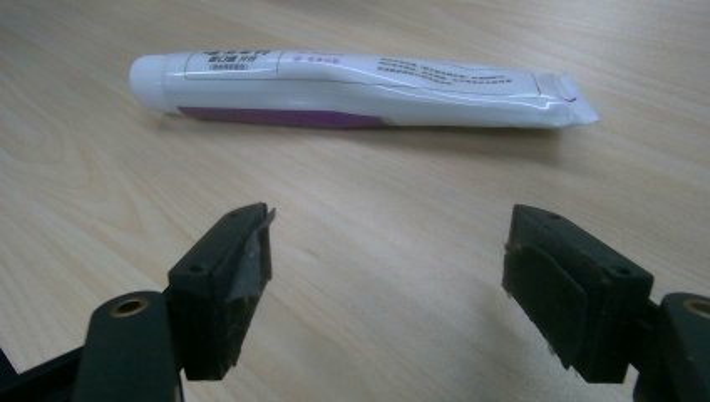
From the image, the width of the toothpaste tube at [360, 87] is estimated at 1.1 inches.
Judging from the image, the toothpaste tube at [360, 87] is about 7.9 inches long.
